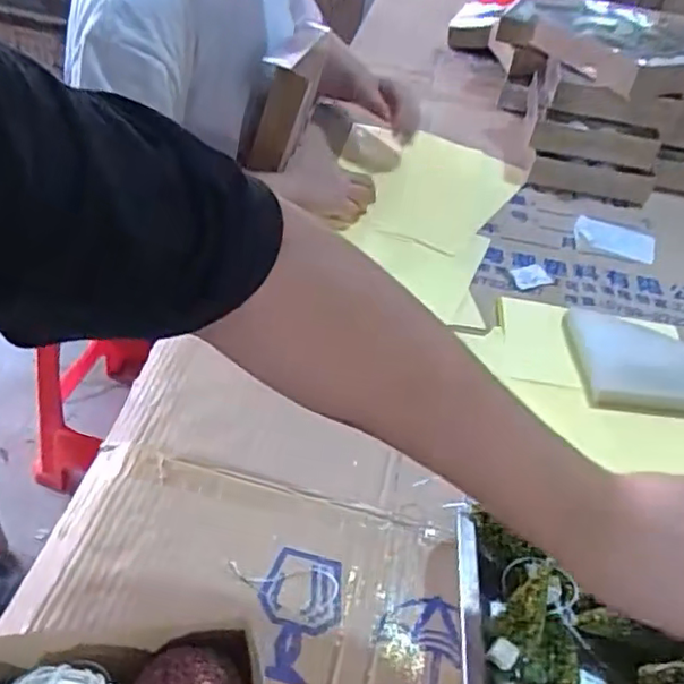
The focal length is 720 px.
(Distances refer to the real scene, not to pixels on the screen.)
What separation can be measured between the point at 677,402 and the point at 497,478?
0.398m

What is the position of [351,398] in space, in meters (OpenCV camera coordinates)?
(0.004, 0.030, 0.381)

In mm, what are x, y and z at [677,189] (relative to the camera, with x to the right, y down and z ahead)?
(471, -213, 1073)

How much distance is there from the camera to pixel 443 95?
4.104 ft

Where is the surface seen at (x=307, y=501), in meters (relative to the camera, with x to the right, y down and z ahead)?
(-0.029, 0.127, 0.565)

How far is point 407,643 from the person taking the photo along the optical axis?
1.583 ft

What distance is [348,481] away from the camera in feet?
2.158

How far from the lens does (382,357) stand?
0.361 m

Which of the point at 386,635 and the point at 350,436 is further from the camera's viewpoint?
the point at 350,436

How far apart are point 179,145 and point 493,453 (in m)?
0.213

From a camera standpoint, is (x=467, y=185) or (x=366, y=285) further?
(x=467, y=185)

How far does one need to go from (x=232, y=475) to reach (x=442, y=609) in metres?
0.191

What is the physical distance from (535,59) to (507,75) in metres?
0.087

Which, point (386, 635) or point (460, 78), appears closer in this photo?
point (386, 635)

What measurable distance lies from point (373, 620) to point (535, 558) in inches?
4.79

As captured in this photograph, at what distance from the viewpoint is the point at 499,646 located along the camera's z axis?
474 mm

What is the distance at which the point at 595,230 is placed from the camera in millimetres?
966

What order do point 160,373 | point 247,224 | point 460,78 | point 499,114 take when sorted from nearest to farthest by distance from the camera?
1. point 247,224
2. point 160,373
3. point 499,114
4. point 460,78

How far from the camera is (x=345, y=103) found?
3.566 feet

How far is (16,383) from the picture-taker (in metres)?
1.465

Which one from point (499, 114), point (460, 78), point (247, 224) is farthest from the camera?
point (460, 78)

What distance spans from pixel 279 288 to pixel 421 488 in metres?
0.281

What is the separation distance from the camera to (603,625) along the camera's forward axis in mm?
492
